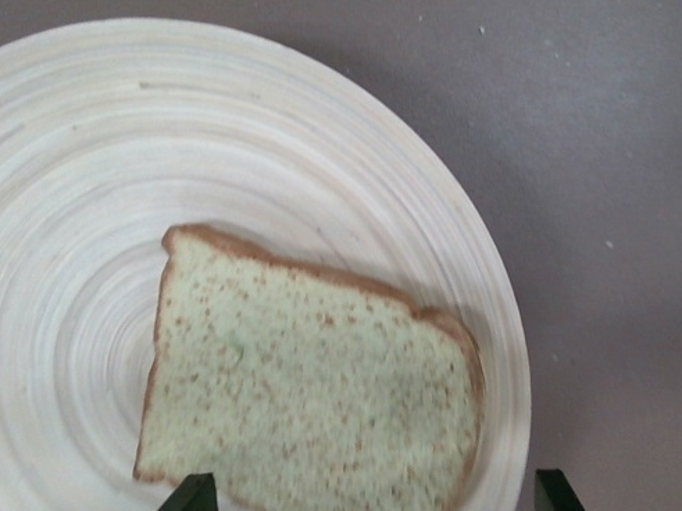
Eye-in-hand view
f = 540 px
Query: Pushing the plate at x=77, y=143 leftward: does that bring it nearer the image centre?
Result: no
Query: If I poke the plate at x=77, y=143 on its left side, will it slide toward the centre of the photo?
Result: yes
